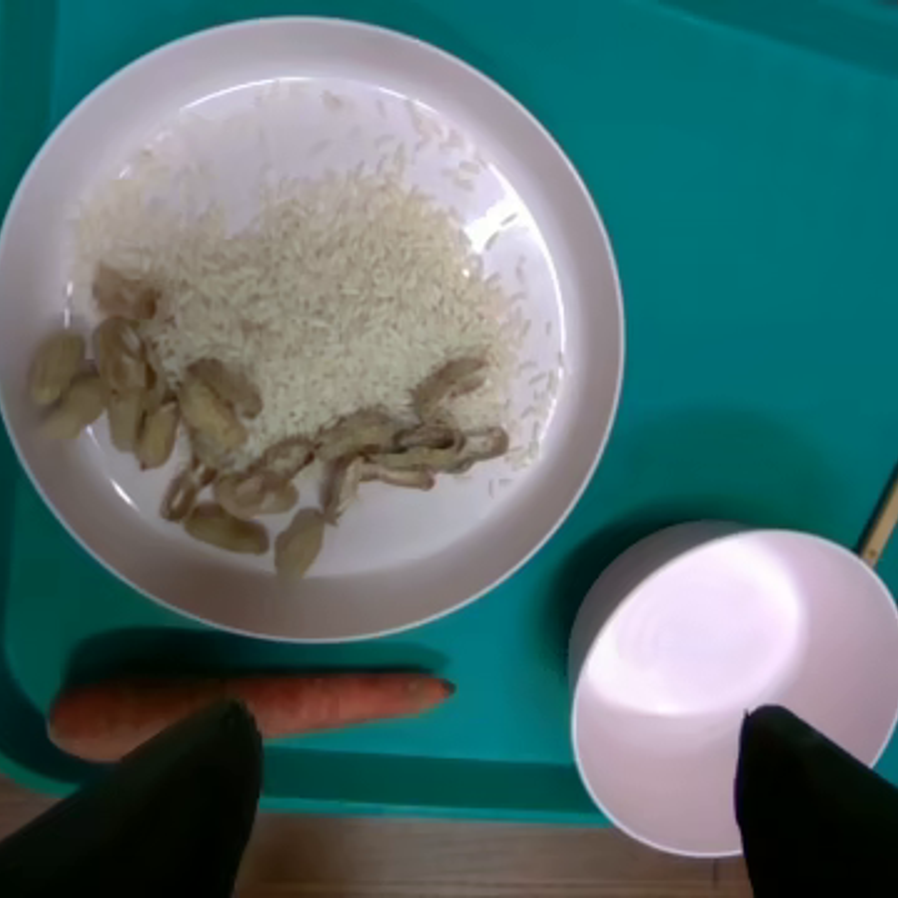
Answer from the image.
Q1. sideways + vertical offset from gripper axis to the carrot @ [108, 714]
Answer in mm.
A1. 123 millimeters to the left, 114 millimeters down

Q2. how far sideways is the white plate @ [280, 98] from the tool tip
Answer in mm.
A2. 64 millimeters to the left

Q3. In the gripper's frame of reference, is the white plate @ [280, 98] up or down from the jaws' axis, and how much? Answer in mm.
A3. 61 millimeters up

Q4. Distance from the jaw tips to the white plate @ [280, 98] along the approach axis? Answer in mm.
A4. ~187 millimeters

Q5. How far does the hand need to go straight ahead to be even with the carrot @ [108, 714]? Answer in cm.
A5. ~12.0 centimeters

